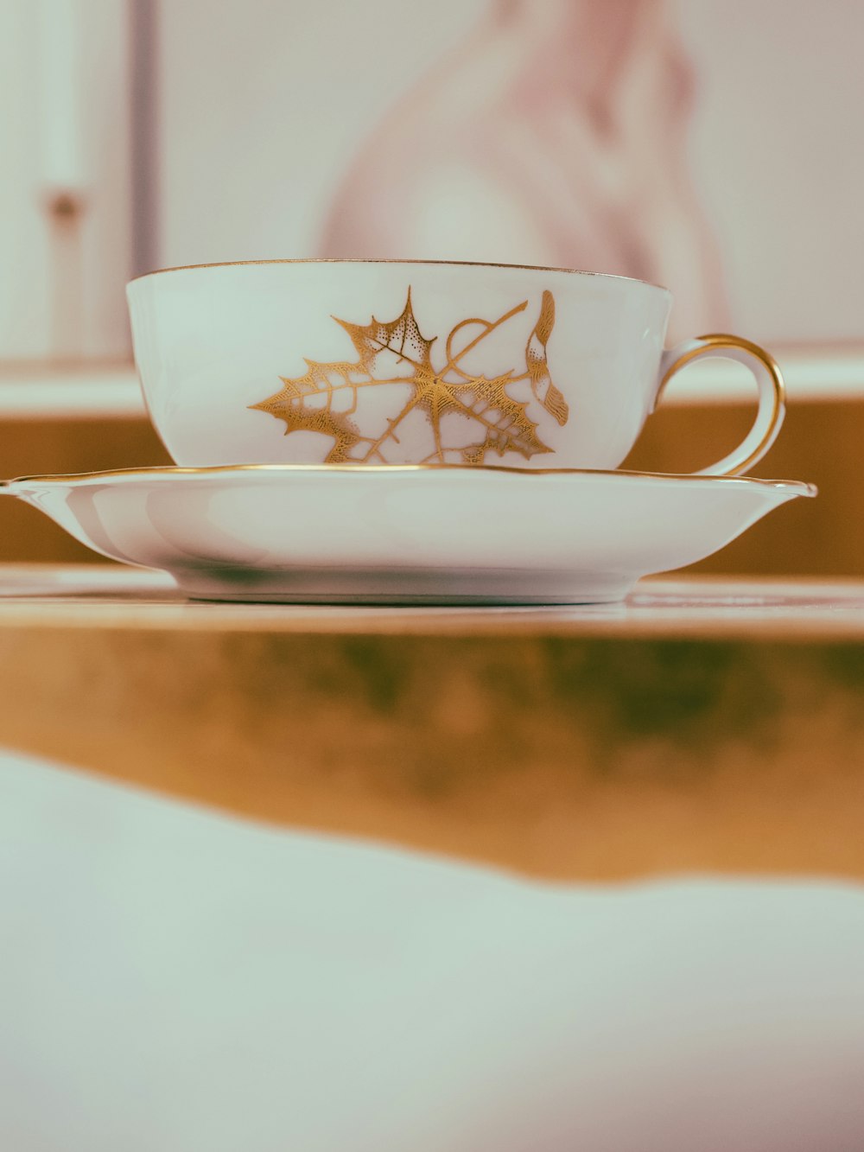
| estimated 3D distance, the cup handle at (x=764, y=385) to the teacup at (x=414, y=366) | 8.3 cm |
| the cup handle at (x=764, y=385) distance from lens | 36.3 cm |
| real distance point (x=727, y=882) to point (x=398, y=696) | 5.2 cm |
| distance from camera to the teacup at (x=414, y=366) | 31.7 cm |
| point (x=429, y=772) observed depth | 25.1 cm |
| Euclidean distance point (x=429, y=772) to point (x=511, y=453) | 8.8 cm |
